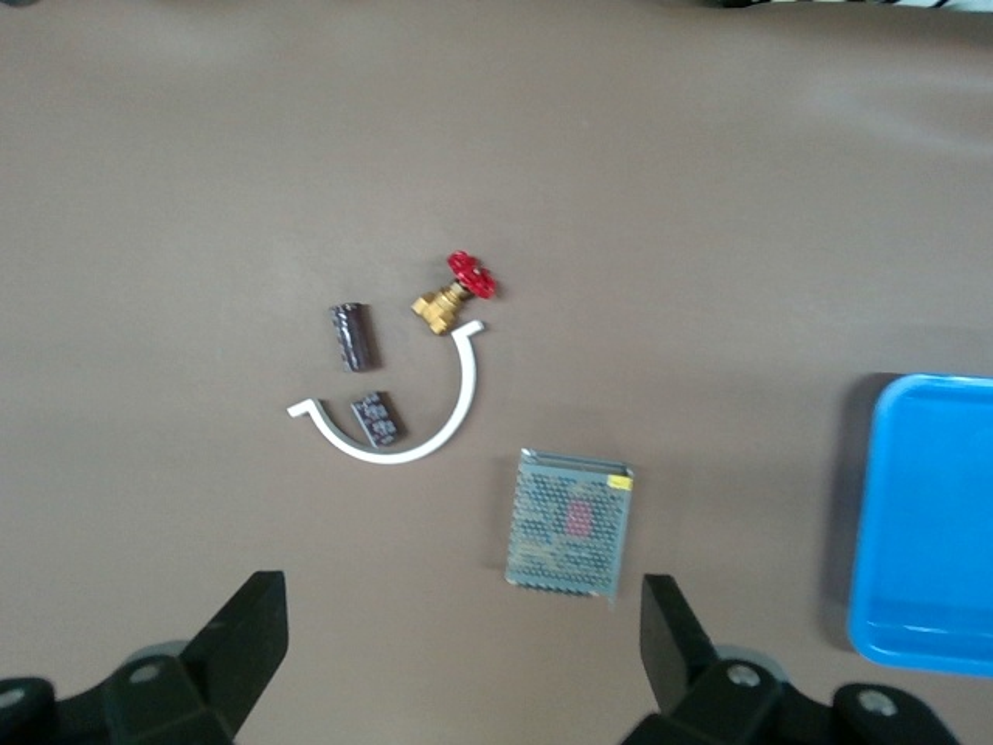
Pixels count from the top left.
- what in-plane offset gets the end effector aligned with the dark brown cylindrical capacitor near [349, 317] in the wrist cam view
[A] left by 131 mm, then up by 85 mm
[B] left by 131 mm, then down by 85 mm
[C] right by 131 mm, then up by 85 mm
[D] right by 131 mm, then down by 85 mm
- [A]
- What's the left-right separation from the fingertips to the white curved plastic bracket near [307, 407]?
[A] right by 175 mm
[B] left by 175 mm
- [B]
- The dark brown cylindrical capacitor near [349, 317]: how far in front of the fingers, along the direction the hand points?
[A] 404 mm
[B] 649 mm
- [A]
- Along the viewing direction, how far away is the white curved plastic bracket near [307, 407]?
[A] 574 mm
[B] 1188 mm
[C] 826 mm
[D] 1710 mm
- [A]
